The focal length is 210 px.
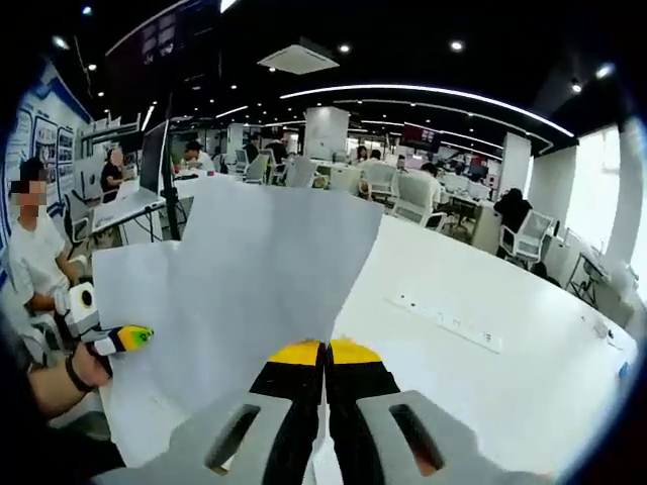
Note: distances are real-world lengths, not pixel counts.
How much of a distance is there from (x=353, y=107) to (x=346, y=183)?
266.5 cm

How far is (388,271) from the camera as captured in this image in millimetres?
545

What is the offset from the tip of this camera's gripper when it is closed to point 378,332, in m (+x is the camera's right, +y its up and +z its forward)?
(0.087, -0.101, 0.221)

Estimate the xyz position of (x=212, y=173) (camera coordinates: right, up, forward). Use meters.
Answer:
(-1.186, 0.772, 1.969)

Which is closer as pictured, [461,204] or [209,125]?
[461,204]

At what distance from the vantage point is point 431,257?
64.2 centimetres

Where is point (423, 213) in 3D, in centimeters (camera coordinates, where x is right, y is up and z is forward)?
(104.6, 33.2, 205.3)

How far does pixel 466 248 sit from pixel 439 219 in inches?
61.89

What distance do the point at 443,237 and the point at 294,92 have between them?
4.983m

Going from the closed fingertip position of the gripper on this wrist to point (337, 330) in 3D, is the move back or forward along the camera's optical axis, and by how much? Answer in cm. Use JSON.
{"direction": "forward", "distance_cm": 22.0}

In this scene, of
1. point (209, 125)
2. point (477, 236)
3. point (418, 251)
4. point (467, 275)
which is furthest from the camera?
point (209, 125)

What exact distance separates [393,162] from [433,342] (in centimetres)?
415.7

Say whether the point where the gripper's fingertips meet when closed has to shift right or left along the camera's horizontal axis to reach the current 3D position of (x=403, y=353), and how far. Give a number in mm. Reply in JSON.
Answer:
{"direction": "right", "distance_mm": 123}

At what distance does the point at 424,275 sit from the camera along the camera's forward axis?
536 mm

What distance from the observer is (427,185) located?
192.7cm

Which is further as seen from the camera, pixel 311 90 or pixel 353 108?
pixel 353 108

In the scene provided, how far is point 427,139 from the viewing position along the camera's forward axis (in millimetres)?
2358

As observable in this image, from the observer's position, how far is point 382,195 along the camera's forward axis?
3.646 metres

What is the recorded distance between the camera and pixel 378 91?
3946 millimetres

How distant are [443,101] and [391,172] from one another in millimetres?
2480

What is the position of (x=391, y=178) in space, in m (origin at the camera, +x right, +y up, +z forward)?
(1.165, 1.147, 3.391)

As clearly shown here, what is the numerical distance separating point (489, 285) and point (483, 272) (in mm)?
89

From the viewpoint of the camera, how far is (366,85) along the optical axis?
3288mm

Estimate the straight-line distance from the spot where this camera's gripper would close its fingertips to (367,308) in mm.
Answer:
298

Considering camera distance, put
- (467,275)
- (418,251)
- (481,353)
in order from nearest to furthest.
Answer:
(481,353) < (467,275) < (418,251)

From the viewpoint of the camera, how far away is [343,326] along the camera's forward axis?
35.7 centimetres

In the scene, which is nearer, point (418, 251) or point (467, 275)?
point (467, 275)
